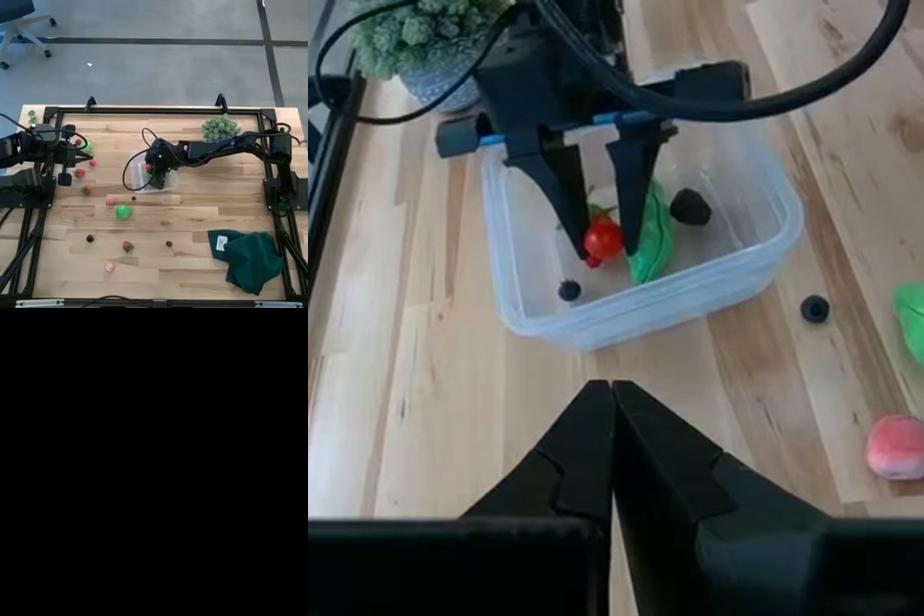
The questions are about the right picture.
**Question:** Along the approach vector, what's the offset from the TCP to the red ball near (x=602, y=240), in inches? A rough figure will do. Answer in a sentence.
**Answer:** Depth-wise, along the approach, the red ball near (x=602, y=240) lies in front of the fingers by 10 inches.

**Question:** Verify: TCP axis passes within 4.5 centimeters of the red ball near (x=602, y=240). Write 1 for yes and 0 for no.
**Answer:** 1

